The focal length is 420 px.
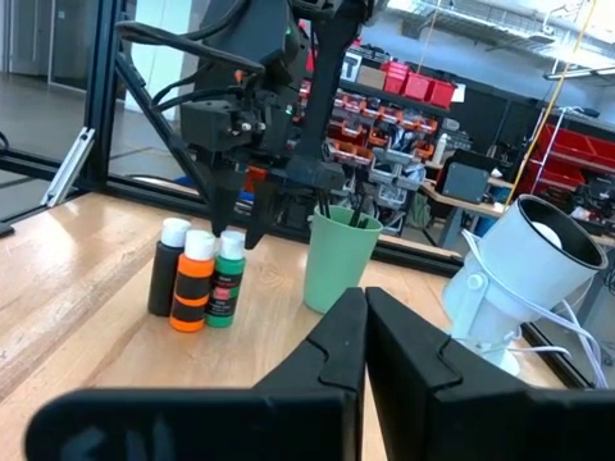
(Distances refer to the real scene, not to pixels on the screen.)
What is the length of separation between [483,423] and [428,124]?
2.317 metres

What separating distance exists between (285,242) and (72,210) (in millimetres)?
334

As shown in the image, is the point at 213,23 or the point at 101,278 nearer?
the point at 213,23

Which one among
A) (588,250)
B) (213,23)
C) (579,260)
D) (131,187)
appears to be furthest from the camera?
(131,187)

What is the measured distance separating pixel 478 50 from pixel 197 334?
493.3 cm

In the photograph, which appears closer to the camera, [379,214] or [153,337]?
[153,337]

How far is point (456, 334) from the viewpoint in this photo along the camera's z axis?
471mm

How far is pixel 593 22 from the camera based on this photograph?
4030 millimetres

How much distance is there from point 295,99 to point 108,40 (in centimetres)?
43.9

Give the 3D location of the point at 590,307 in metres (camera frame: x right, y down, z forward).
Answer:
(1.826, 0.500, 2.615)

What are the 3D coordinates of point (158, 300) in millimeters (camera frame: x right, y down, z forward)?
(-151, 71, 427)

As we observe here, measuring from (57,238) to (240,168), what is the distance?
0.291 meters

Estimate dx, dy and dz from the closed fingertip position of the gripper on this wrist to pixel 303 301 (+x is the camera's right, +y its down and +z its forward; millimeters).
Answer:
(-20, 73, 432)

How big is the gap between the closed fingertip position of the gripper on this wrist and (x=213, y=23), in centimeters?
26.9

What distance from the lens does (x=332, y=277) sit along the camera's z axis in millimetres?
496

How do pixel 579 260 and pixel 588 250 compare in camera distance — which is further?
pixel 588 250

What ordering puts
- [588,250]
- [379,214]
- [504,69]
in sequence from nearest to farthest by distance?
1. [588,250]
2. [379,214]
3. [504,69]

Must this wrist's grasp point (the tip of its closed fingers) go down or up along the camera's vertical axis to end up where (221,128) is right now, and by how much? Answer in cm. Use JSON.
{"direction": "up", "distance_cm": 9.8}

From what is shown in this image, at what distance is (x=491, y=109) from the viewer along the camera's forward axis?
13.837 feet

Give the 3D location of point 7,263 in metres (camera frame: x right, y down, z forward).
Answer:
(-0.325, 0.035, 0.460)

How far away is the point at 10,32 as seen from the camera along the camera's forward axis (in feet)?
15.584

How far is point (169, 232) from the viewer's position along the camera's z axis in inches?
15.97

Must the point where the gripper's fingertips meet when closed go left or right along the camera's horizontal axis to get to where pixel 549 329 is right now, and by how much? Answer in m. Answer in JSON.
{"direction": "right", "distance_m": 0.341}

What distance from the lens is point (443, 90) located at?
2117 millimetres

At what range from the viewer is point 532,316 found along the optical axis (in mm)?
433

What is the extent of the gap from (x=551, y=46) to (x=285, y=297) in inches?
199.03

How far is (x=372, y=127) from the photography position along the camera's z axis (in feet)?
7.325
